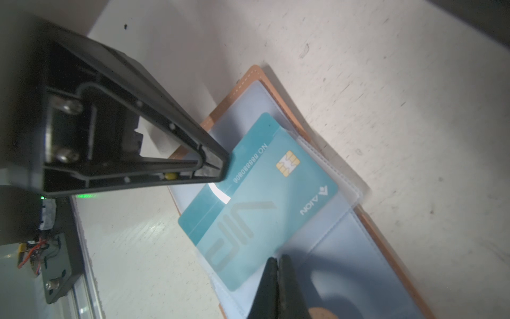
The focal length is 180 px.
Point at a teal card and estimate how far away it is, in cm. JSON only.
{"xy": [245, 214], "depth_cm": 9.7}
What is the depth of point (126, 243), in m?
0.158
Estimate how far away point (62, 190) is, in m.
0.079
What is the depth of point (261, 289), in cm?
7.2
